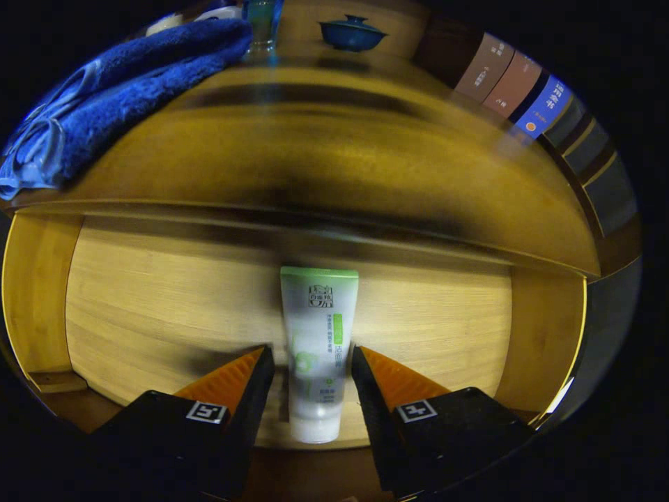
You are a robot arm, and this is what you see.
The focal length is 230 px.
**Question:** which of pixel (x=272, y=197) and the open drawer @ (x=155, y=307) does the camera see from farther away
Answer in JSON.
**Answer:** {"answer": "open drawer @ (x=155, y=307)"}

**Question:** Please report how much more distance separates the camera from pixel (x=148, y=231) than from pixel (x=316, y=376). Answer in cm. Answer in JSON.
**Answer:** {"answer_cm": 2.2}

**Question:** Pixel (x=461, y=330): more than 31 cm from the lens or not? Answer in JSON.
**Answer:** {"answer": false}

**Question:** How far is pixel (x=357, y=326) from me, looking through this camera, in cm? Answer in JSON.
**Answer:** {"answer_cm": 15.6}

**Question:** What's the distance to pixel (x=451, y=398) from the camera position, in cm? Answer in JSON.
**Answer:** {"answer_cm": 6.3}

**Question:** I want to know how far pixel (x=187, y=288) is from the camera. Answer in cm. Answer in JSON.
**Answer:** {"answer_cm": 14.0}

